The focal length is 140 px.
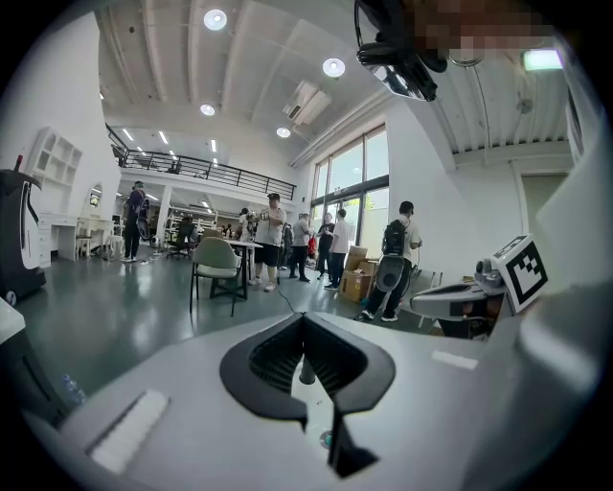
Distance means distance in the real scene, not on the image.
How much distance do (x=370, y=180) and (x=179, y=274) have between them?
493.5 centimetres

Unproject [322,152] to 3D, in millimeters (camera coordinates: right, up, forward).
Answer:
(791, 3716, 5359)

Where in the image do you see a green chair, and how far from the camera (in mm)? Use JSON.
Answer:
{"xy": [219, 264], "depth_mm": 1239}

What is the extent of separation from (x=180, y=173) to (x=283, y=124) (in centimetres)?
492.2

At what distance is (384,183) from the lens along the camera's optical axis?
3215mm

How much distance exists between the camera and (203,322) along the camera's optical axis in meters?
1.092

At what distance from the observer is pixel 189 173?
189.36 inches

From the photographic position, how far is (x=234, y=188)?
17.677 feet

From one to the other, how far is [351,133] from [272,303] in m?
5.456

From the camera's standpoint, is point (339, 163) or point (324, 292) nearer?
point (324, 292)

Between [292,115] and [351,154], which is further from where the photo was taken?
[351,154]

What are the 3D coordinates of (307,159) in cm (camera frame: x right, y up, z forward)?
(22.8, 391.7, 622.0)

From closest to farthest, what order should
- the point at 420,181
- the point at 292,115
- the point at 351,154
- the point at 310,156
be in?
the point at 420,181, the point at 292,115, the point at 351,154, the point at 310,156

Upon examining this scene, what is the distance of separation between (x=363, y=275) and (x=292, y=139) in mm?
6943

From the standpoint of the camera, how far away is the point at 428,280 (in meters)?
1.789

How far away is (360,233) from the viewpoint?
371.5cm

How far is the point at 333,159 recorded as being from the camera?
5.240 metres

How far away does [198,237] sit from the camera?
4.265 meters
